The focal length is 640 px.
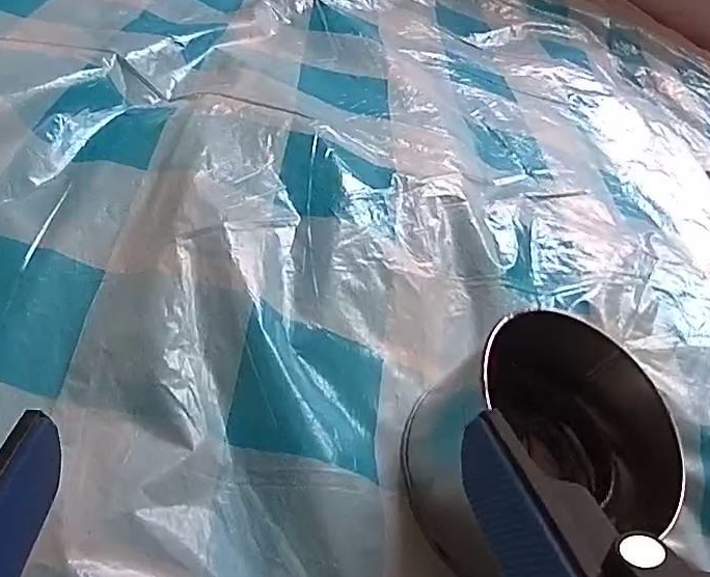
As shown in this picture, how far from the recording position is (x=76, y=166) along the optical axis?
241 mm

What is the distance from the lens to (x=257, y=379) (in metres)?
0.21

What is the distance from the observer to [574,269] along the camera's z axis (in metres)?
0.33

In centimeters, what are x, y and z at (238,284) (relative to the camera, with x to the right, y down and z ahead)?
(-4.1, -0.1, 22.5)

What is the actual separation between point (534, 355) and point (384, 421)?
0.07 metres

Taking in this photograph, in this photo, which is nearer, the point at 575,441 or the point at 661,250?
the point at 575,441

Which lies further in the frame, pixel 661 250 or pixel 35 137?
pixel 661 250

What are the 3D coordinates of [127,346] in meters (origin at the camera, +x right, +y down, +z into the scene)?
(-0.073, 0.019, 0.198)

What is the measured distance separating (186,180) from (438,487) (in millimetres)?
154

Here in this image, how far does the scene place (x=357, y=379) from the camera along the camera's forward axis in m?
0.23

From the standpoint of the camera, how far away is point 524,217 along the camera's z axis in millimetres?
341

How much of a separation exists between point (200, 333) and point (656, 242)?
0.30m

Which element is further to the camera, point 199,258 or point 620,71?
point 620,71

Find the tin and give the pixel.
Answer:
[548,461]

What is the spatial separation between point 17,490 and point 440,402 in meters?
0.15

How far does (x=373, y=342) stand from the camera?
243 mm

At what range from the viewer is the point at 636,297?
0.33 metres

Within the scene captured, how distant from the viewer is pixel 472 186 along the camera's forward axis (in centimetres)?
33.8
